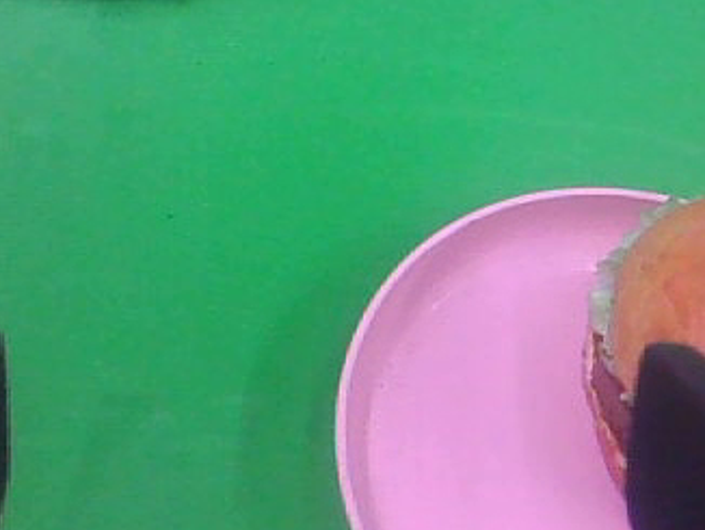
Depth-wise, of the surface at (327, 89) and the surface at (44, 526), the nearer is the surface at (44, 526).
Along the camera's viewing axis, the surface at (463, 230) is 415 millimeters out.
Seen from the camera, of the surface at (608, 494) and the surface at (83, 139) the further one is the surface at (83, 139).
